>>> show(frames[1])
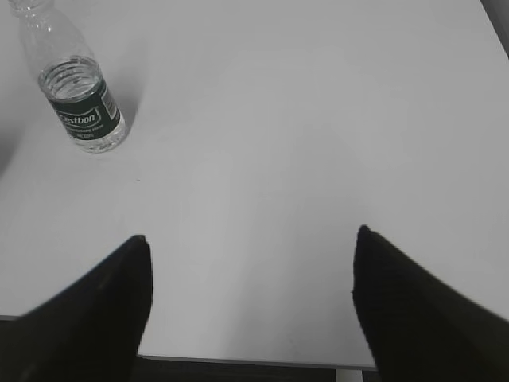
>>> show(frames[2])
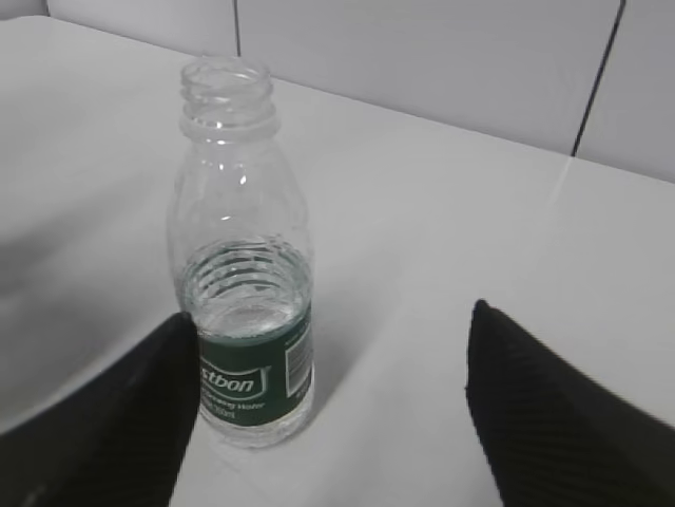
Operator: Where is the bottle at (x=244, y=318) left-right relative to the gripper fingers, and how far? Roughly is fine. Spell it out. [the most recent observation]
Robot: left: three centimetres
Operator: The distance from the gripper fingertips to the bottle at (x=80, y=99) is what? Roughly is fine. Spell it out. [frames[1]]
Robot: thirty centimetres
